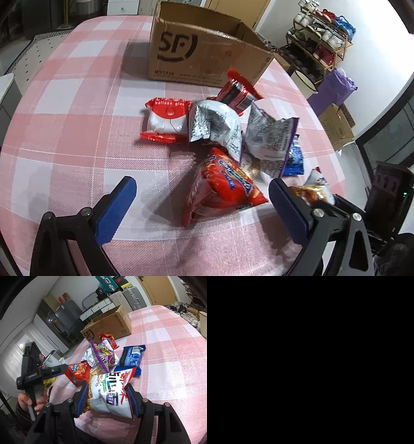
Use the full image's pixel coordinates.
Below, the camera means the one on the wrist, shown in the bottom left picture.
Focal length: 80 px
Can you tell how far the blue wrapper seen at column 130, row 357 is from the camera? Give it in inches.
Somewhere near 6.2 in.
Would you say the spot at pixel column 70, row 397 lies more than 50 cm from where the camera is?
Nope.
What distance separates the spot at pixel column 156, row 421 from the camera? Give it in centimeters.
About 7.6 cm.
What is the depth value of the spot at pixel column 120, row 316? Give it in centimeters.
The camera is 22.2 cm from the spot at pixel column 120, row 316.
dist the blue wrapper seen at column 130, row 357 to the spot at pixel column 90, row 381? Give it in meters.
0.094 m or so.
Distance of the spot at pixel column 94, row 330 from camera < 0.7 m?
Yep.
